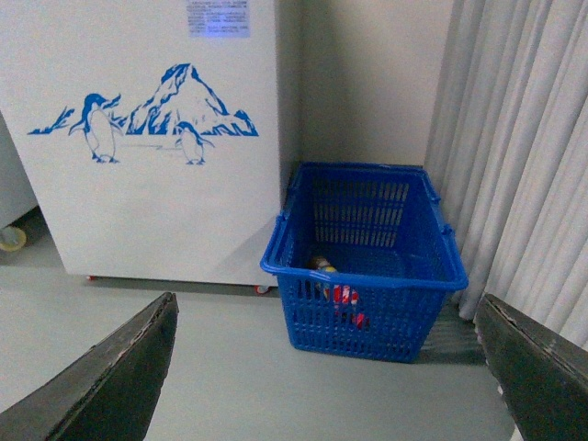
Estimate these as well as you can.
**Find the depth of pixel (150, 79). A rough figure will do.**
64 centimeters

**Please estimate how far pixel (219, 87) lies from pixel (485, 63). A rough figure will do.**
50 centimeters

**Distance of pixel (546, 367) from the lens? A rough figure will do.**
8 centimeters

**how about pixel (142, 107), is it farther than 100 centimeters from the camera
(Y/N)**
N

